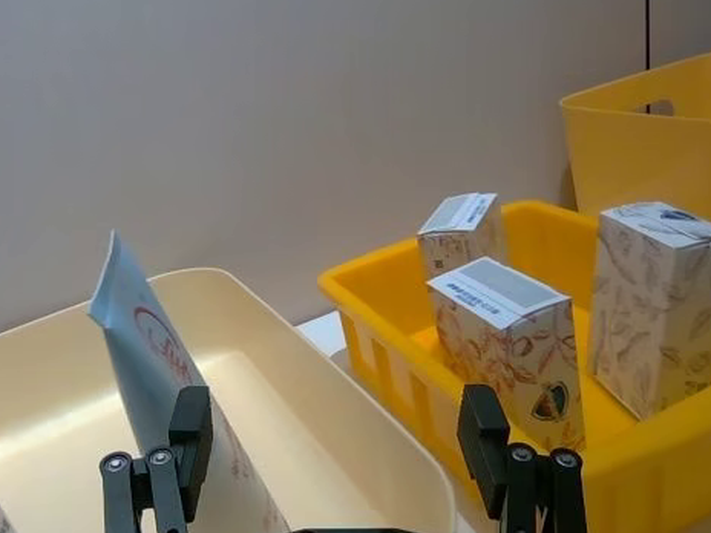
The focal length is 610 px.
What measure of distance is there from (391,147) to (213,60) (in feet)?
0.517

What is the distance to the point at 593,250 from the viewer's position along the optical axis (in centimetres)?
40.4

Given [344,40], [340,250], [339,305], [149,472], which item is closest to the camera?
[149,472]

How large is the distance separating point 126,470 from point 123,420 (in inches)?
11.48

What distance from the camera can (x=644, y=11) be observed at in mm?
570

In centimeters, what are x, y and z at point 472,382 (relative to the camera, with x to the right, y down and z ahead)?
(5.6, 5.6, 29.4)

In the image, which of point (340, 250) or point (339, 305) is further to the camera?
point (340, 250)

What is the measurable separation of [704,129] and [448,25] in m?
0.202

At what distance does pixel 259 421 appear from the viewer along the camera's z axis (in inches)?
15.02

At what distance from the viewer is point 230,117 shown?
43.8cm

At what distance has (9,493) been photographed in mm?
366

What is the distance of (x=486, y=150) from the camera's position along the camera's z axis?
541mm

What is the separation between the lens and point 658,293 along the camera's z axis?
29.0 centimetres

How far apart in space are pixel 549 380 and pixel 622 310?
0.079m

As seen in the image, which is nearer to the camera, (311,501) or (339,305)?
(311,501)

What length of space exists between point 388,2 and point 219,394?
1.040ft

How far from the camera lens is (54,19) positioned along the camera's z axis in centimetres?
37.3

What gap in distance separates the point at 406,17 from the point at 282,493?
358 millimetres

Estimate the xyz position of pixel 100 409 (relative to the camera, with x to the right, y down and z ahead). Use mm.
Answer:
(-188, 106, 429)

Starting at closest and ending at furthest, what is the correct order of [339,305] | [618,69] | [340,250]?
[339,305], [340,250], [618,69]

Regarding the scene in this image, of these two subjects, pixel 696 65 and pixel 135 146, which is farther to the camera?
pixel 696 65

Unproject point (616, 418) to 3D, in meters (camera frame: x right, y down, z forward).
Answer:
(0.140, 0.082, 0.328)

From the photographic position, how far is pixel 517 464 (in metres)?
0.155
